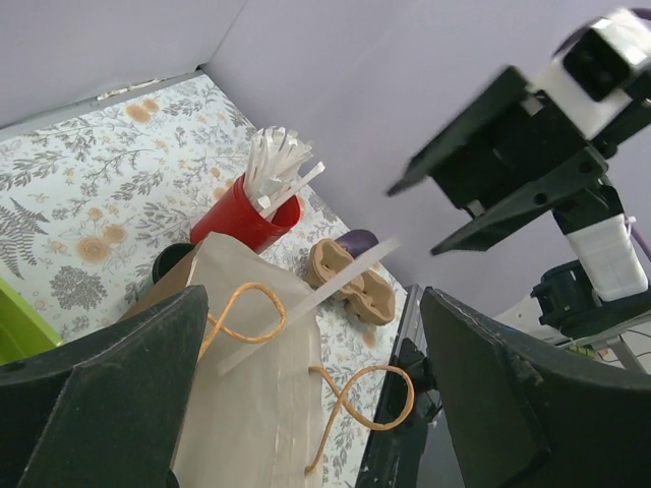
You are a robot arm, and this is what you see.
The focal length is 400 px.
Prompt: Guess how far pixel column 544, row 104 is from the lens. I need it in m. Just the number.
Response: 0.269

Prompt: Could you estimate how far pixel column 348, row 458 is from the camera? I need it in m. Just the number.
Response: 0.636

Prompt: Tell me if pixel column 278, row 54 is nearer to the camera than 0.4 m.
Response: No

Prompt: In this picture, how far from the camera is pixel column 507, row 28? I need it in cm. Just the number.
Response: 70.2

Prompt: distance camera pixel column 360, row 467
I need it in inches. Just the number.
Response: 25.4

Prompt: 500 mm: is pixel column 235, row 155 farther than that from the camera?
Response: Yes

